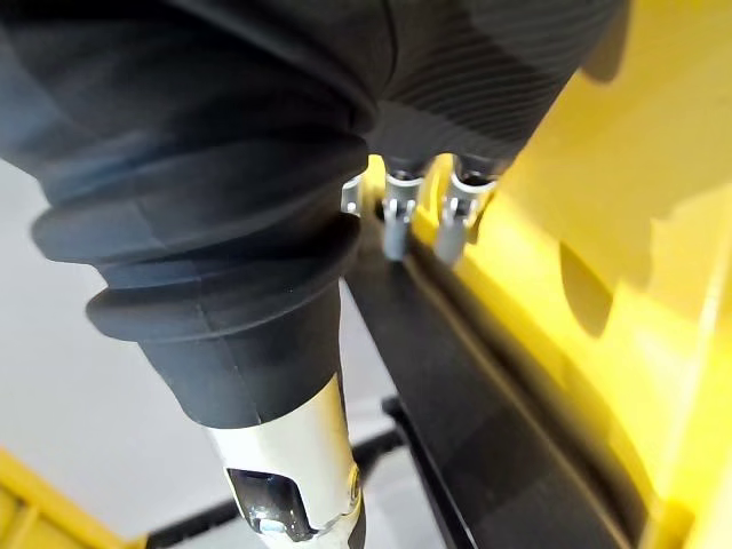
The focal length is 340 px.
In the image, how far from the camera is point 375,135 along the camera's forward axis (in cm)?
8.6

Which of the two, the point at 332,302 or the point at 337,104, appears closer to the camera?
the point at 337,104

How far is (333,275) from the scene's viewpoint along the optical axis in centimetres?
6.8

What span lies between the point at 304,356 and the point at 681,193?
11.2cm

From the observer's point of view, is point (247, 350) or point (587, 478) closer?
point (247, 350)

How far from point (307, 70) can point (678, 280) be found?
120 millimetres

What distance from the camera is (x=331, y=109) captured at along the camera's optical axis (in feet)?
0.18

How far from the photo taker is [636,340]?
119 mm

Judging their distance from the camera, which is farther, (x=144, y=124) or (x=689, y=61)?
(x=689, y=61)

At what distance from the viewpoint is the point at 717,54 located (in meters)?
0.08

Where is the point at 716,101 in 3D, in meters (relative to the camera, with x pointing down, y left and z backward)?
(-0.047, -0.088, -0.083)

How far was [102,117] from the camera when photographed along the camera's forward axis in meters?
0.04

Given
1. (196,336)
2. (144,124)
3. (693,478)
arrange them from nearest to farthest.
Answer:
1. (144,124)
2. (196,336)
3. (693,478)

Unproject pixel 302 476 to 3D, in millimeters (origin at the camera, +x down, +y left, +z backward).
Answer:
(48, 14, -90)

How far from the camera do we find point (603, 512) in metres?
0.11

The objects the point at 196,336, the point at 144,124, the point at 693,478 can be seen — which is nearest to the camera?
the point at 144,124

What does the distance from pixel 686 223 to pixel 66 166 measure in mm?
142

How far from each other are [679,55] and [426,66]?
74 mm

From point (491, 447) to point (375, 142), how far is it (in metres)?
0.11

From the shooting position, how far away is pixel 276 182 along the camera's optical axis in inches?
1.99

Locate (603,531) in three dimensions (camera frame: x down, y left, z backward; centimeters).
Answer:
(7.9, -8.0, -11.3)

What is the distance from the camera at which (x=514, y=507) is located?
0.12 metres

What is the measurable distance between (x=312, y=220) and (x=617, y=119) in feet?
0.34
